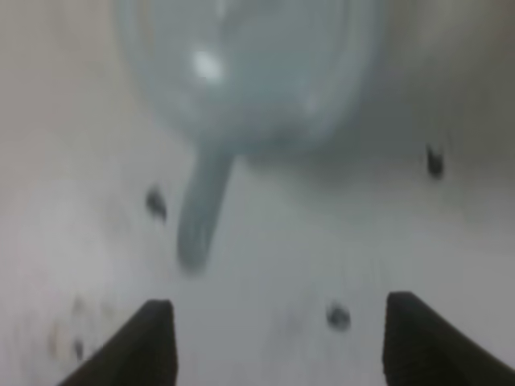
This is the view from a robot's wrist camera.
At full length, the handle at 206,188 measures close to 0.05 meters.
